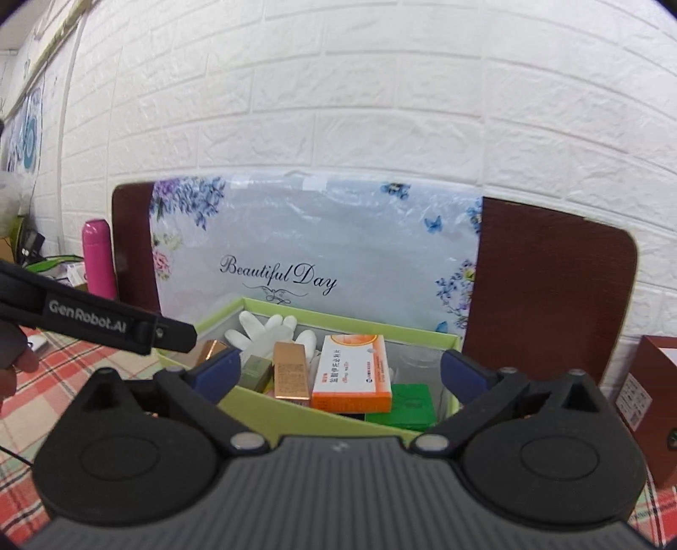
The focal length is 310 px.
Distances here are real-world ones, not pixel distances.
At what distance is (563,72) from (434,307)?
0.329m

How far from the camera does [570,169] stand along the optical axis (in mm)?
268

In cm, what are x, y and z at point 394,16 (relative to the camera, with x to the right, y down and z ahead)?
(6.7, -31.5, 28.4)

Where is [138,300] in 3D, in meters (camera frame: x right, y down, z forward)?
(-0.390, 0.052, 0.522)

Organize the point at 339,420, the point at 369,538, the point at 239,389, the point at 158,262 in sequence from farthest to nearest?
the point at 158,262 > the point at 239,389 > the point at 339,420 > the point at 369,538

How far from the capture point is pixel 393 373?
350 mm

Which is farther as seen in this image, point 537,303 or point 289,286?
point 289,286

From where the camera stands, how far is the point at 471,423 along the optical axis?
0.204 feet

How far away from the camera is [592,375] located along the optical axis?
0.929 ft

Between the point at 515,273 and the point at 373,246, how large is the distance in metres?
0.159

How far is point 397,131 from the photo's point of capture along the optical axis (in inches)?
12.87

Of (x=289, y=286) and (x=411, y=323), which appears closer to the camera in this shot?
(x=411, y=323)

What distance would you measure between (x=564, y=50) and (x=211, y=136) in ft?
1.620

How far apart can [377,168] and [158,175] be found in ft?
1.238

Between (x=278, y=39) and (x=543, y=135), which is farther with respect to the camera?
(x=278, y=39)

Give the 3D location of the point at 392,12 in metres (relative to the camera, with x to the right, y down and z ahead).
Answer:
(0.066, -0.323, 0.283)

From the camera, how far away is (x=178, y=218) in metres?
0.428

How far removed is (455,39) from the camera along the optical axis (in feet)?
0.892

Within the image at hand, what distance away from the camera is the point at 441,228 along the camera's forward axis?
315 mm

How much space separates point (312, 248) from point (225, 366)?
0.263 meters

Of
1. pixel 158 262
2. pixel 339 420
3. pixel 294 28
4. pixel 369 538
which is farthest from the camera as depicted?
pixel 158 262

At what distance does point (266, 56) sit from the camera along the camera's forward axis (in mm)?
349

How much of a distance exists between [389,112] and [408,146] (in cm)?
4.6
